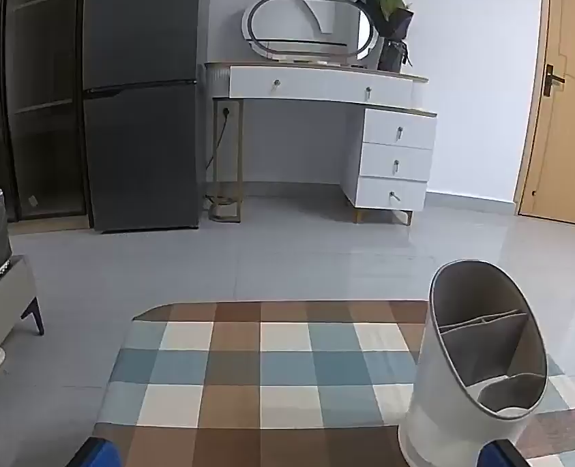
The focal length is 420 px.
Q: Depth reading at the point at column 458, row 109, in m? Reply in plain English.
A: Relative to the camera, the point at column 458, row 109 sits at a depth of 2.18 metres.
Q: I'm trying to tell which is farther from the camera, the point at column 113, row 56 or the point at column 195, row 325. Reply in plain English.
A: Looking at the point at column 113, row 56 and the point at column 195, row 325, the one further back is the point at column 113, row 56.
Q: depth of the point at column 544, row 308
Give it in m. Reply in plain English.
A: The depth of the point at column 544, row 308 is 1.33 metres.
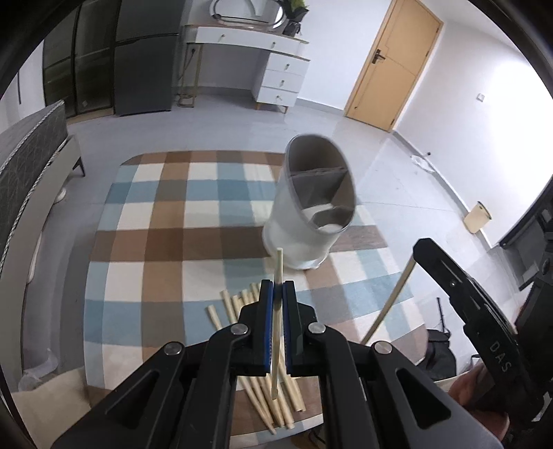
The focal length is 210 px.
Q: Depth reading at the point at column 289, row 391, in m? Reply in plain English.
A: Relative to the camera, the point at column 289, row 391 sits at a depth of 0.22 metres.
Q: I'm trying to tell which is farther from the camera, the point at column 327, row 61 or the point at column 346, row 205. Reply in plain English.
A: Looking at the point at column 327, row 61 and the point at column 346, row 205, the one further back is the point at column 327, row 61.
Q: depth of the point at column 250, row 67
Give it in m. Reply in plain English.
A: The depth of the point at column 250, row 67 is 1.54 metres.
